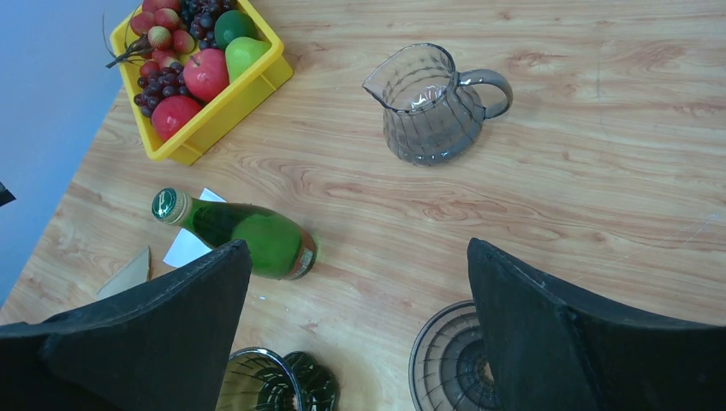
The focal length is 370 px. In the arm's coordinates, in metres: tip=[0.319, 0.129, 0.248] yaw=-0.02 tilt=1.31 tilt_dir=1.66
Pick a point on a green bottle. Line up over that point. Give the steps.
Green bottle: at (220, 222)
Going straight down, the gripper lands at: (446, 313)
Error right in the image ≈ -0.159 m
Error up in the image ≈ 0.065 m
Image right, in the arm's axes = (cos(yaw), sin(yaw)) = (cos(-0.02), sin(-0.02)) = (1.000, -0.020)
Image up, in the arm's axes = (-sin(yaw), cos(yaw)) = (0.020, 1.000)
Move = error right × image right + error up × image up = -0.159 × (1.000, -0.020) + 0.065 × (0.020, 1.000) = (-0.158, 0.068) m
Target = tip + move = (0.319, 0.129) + (-0.158, 0.068) = (0.161, 0.197) m
Distance to move = √((-0.158)² + 0.068²) = 0.172 m
Lined up before moving (within 0.02 m)? 0.172 ≥ 0.02, so no
